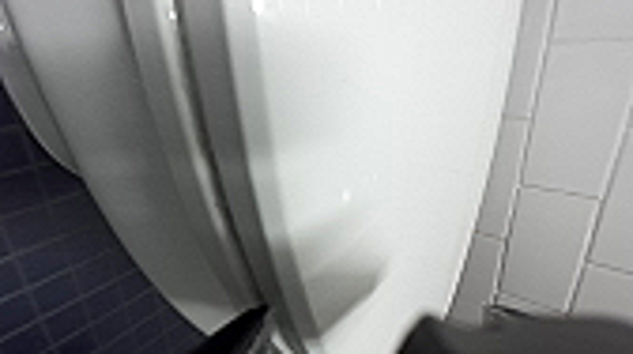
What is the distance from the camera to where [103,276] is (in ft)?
1.755

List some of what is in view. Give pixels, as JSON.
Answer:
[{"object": "lid", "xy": [378, 141]}]

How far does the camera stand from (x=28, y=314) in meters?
0.460

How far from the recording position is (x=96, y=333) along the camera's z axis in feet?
1.768

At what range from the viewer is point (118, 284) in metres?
0.556

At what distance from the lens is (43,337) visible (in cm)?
47.9

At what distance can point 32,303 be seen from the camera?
0.462m

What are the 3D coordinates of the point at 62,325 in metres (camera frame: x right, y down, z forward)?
(-0.370, 0.207, 0.496)

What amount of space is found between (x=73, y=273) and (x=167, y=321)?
21.1cm

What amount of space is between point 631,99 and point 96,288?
76.2cm

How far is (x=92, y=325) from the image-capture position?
0.532m

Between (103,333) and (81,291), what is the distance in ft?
0.293

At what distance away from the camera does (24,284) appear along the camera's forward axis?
0.451 metres

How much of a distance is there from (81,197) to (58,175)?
0.146 feet

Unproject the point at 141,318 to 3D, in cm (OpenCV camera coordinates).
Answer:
(-30.4, 23.5, 59.9)
